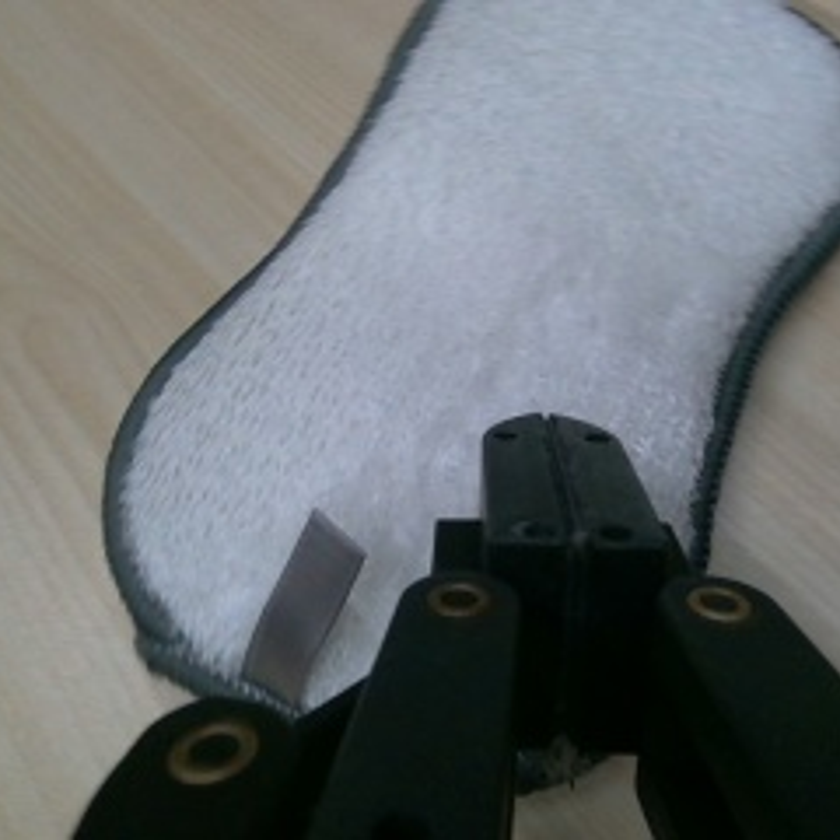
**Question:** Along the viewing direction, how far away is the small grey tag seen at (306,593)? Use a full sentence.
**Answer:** Looking through the camera, the small grey tag seen at (306,593) is about 4.5 in away.

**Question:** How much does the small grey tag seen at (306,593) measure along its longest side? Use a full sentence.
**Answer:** At full length, the small grey tag seen at (306,593) measures close to 1.0 in.

